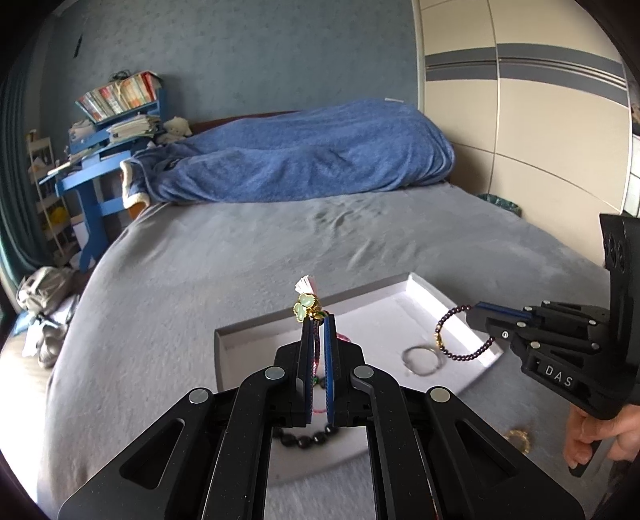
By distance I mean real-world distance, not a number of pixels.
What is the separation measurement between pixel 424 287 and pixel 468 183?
150.9 centimetres

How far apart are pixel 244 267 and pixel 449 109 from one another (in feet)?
5.98

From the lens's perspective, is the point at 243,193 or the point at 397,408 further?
the point at 243,193

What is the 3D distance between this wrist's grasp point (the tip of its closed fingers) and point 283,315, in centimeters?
17.8

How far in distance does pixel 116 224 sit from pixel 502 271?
6.988ft

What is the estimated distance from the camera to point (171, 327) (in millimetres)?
315

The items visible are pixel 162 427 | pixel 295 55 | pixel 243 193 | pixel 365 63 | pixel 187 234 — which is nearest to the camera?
pixel 162 427

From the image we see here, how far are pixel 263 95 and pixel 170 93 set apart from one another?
648 millimetres

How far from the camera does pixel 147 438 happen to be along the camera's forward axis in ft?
0.14

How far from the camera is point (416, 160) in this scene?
2.816 feet

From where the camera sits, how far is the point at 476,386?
219 millimetres

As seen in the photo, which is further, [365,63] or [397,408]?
[365,63]

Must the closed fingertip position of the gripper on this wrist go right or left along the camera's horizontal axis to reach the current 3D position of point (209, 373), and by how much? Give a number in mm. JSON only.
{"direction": "left", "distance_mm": 133}

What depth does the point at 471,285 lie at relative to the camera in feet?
1.26

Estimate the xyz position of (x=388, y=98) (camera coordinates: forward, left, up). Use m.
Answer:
(1.556, -0.532, 1.293)

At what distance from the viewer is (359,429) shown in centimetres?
19.7

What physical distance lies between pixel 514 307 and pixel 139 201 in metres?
1.10

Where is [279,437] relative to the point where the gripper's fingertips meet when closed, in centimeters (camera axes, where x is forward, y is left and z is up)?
(5.5, 3.8, -12.5)

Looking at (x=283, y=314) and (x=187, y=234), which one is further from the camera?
(x=187, y=234)

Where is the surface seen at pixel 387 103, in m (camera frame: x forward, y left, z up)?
(1.036, -0.343, 0.822)

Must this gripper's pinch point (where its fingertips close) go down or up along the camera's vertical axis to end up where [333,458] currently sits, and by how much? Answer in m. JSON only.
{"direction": "down", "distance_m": 0.140}

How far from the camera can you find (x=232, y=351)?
0.929 feet

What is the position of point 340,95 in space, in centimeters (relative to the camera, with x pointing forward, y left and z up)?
(146.3, -14.4, 121.4)

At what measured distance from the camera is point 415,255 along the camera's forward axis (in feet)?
1.59

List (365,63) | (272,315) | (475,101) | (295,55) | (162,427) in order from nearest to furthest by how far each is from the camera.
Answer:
1. (162,427)
2. (272,315)
3. (475,101)
4. (295,55)
5. (365,63)

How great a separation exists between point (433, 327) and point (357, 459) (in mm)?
203

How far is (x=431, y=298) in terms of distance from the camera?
0.33 m
